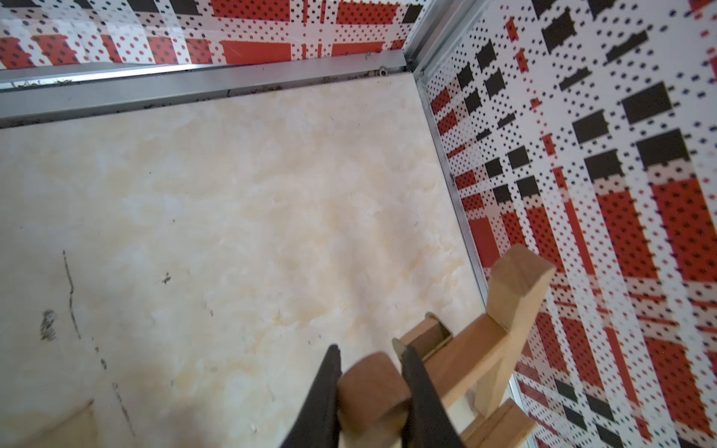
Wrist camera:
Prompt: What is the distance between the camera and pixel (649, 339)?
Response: Around 0.204m

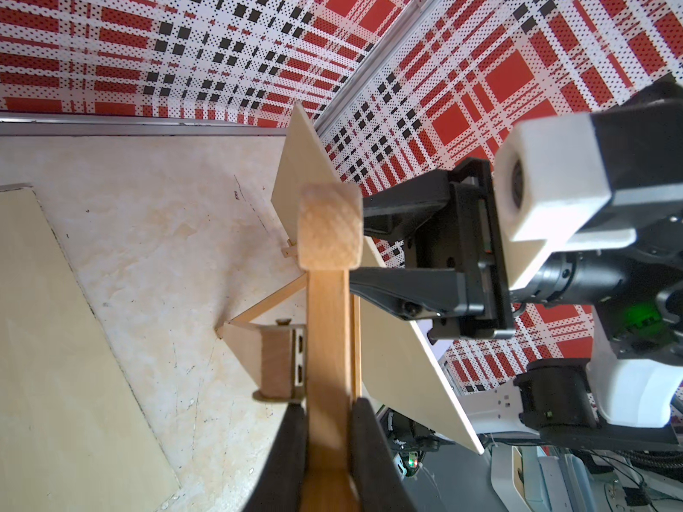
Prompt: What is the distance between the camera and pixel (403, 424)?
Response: Around 0.604m

